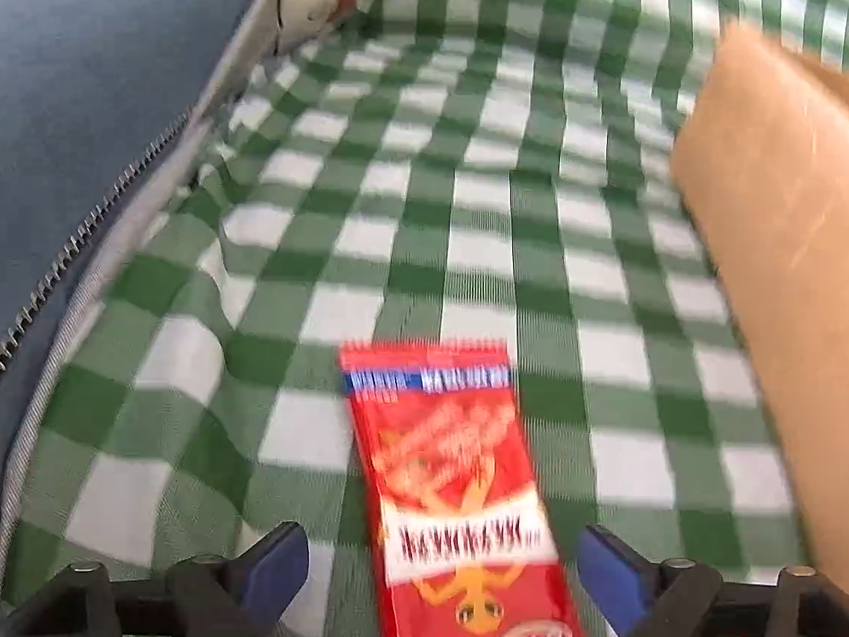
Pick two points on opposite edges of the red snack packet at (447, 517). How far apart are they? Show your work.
Actual size: about 5.5 cm
Edges: (371, 529), (543, 504)
Size in the image = sqrt((543 - 371)^2 + (529 - 504)^2) = 174 px
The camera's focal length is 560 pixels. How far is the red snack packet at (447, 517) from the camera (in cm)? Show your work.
Distance from the camera = focal length * actual size / size in the image = 560 * 5.5 / 174 = 17.7 cm
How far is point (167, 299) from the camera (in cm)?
19.3
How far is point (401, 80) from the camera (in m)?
0.382
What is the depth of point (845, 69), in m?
0.435
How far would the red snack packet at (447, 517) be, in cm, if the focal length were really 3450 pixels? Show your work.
Distance from the camera = focal length * actual size / size in the image = 3450 * 5.5 / 174 = 109.1 cm
